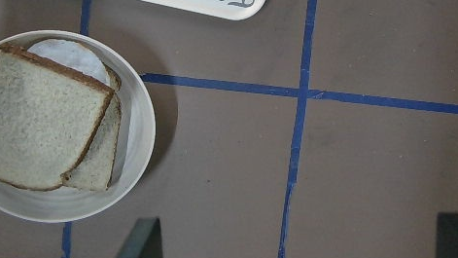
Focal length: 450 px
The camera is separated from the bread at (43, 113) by 45.4cm.
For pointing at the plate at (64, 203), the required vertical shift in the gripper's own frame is down.
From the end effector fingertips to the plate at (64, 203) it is 41.5cm.
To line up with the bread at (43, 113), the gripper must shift left.
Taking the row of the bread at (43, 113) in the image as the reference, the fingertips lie below it.
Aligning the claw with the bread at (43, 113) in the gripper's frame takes 23.3cm to the left and 2.6cm down.
